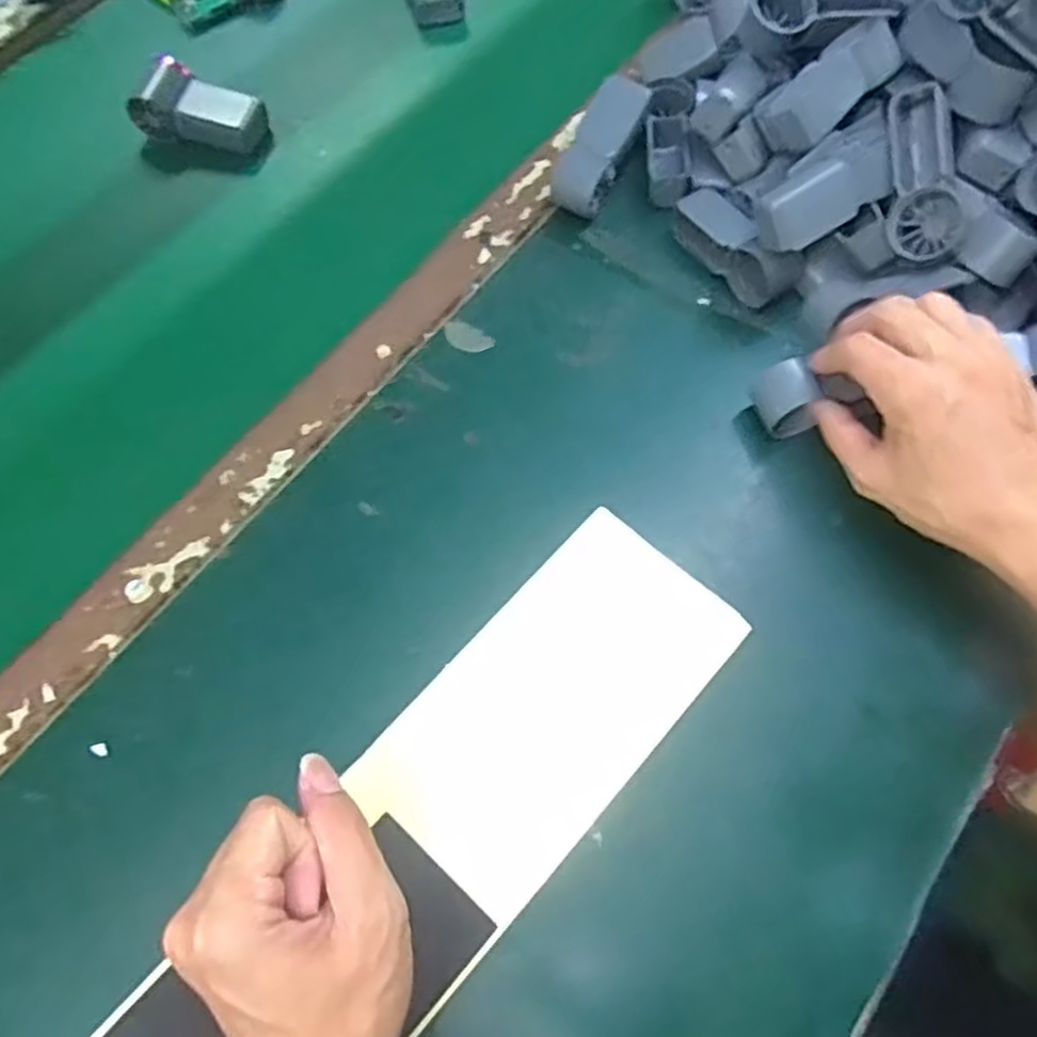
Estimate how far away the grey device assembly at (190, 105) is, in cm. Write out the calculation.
Edges: (142, 85), (264, 143)
Actual size: about 9.9 cm
Apparent size = sqrt((264 - 142)^2 + (143 - 85)^2) = 135 px
Focal length: about 820 px
Depth = focal length * actual size / apparent size = 820 * 9.9 / 135 = 60.1 cm
